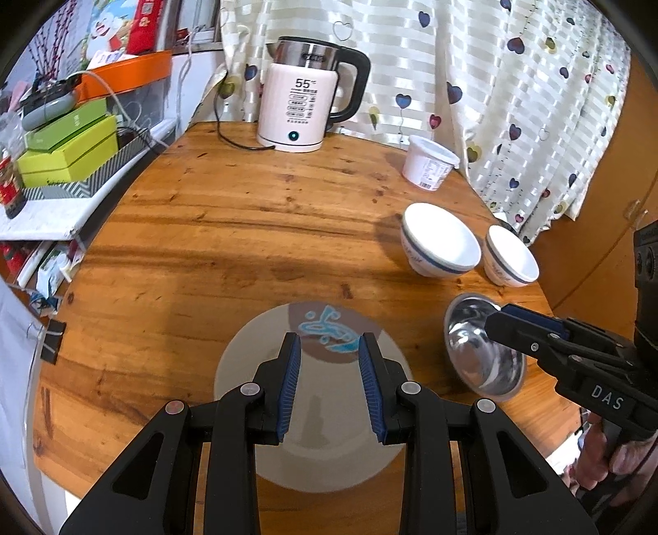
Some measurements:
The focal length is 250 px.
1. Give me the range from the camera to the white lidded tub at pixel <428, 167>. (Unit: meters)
~0.437 meters
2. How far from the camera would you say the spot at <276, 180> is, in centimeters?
~37.8 centimeters
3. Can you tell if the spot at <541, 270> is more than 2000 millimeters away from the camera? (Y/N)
N
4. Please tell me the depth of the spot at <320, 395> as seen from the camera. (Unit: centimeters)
~17.5 centimeters
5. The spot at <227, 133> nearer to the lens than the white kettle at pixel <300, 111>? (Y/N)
N
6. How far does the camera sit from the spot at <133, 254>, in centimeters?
~23.3 centimeters
